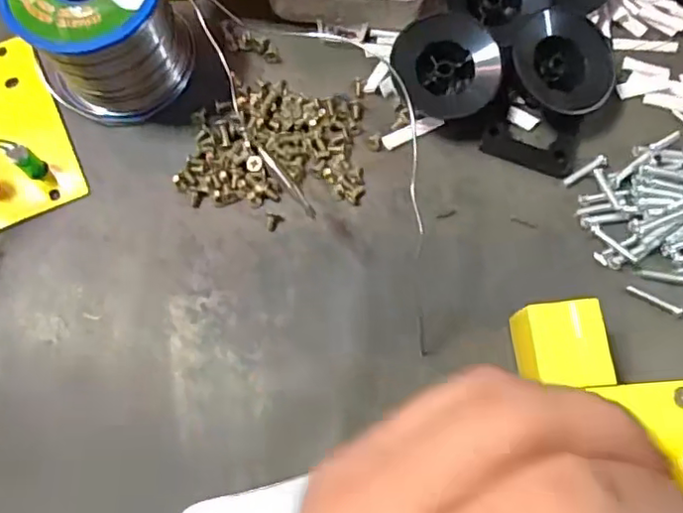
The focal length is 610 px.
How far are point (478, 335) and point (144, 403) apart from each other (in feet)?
0.462

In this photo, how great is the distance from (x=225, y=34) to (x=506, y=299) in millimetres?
183

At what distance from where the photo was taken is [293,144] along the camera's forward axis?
280 mm

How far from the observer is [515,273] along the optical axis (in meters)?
0.271

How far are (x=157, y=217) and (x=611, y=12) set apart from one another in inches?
9.50

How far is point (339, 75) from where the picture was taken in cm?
29.4

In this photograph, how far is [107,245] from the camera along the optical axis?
0.270 meters

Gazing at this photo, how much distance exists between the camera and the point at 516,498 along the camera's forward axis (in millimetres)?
128

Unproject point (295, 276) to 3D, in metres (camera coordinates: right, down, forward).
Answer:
(-0.020, 0.009, 0.271)

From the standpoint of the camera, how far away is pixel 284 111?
0.920 ft

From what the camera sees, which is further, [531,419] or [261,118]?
[261,118]

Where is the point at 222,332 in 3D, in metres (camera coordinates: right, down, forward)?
(-0.051, 0.032, 0.260)

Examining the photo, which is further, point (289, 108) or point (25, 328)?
point (289, 108)

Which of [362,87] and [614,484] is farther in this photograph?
[362,87]

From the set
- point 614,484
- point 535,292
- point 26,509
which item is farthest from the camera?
point 535,292

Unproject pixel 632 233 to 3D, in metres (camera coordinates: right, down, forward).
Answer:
(0.126, -0.010, 0.271)

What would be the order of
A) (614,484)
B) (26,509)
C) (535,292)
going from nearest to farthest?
(614,484), (26,509), (535,292)

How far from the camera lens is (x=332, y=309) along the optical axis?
26.7 centimetres

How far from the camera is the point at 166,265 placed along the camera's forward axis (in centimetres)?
26.9

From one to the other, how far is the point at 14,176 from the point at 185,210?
3.34 inches

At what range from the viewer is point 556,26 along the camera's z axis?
0.273m

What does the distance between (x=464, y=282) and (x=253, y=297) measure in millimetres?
92

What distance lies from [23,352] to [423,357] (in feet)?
0.549
